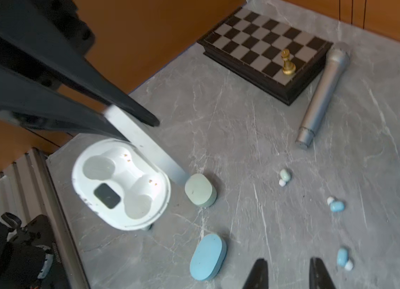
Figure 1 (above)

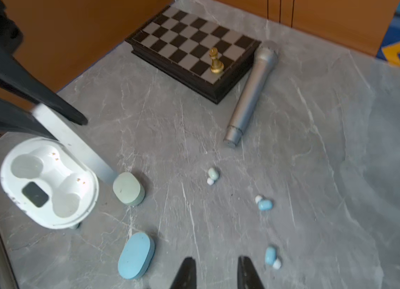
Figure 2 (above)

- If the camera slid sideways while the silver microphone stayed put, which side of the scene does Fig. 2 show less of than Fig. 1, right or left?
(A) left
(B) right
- (A)
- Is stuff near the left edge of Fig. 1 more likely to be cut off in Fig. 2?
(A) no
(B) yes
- (B)
